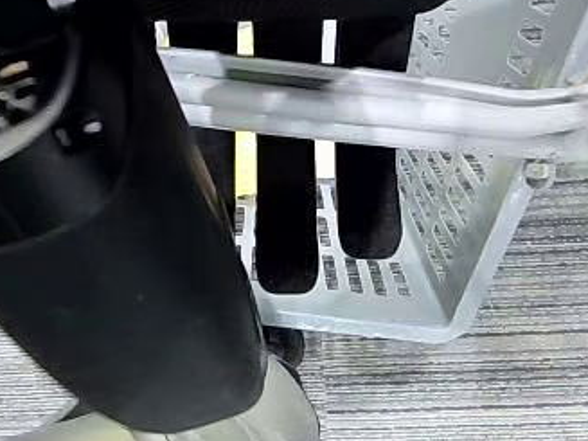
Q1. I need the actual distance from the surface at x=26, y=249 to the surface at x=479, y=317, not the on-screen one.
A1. About 54.9 cm

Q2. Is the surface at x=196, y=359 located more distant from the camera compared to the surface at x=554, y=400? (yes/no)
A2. No

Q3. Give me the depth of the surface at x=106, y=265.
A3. About 5.9 cm

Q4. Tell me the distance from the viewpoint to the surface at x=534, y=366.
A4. About 55.6 cm

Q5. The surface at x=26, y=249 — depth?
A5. About 5.3 cm

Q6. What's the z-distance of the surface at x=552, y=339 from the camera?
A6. About 55.6 cm

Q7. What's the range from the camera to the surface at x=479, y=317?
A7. About 55.3 cm

